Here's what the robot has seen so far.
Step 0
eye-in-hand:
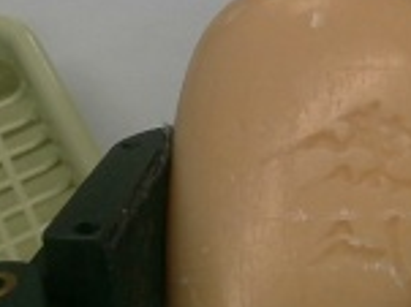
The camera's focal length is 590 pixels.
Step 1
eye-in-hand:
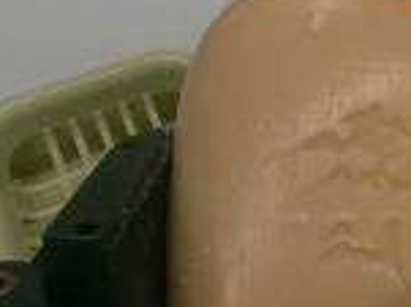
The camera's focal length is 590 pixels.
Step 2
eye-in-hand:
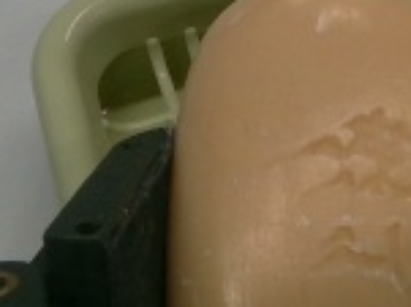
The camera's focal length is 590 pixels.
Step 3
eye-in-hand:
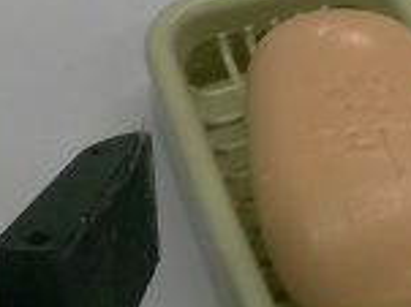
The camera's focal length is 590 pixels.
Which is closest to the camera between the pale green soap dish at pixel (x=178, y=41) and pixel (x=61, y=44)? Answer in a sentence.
It looks like the pale green soap dish at pixel (x=178, y=41) is nearer.
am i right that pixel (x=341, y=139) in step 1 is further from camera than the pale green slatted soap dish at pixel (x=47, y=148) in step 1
no
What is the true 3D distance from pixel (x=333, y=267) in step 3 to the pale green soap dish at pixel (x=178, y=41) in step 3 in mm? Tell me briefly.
Looks like 82 mm.
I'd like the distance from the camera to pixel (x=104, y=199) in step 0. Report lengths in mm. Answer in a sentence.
That's 79 mm.
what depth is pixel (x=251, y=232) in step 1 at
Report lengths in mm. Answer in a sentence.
The camera is 80 mm from pixel (x=251, y=232) in step 1.
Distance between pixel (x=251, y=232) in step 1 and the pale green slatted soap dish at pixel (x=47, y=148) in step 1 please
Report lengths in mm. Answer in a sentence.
I get 140 mm.
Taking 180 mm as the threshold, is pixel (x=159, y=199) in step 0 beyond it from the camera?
no
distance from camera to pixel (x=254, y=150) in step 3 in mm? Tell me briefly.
149 mm, roughly.
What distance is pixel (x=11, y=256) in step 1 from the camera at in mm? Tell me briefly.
Approximately 174 mm.
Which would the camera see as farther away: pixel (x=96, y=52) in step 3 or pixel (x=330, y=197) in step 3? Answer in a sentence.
The farther one is pixel (x=96, y=52) in step 3.
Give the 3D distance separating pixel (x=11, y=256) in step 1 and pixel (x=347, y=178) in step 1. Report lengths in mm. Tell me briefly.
About 122 mm, straight-line.
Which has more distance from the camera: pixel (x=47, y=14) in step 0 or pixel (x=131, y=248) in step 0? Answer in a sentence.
Pixel (x=47, y=14) in step 0 is farther.
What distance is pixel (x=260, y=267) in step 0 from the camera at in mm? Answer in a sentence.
It's roughly 78 mm from the lens.
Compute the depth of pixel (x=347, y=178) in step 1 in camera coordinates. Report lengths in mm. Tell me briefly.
Roughly 79 mm.
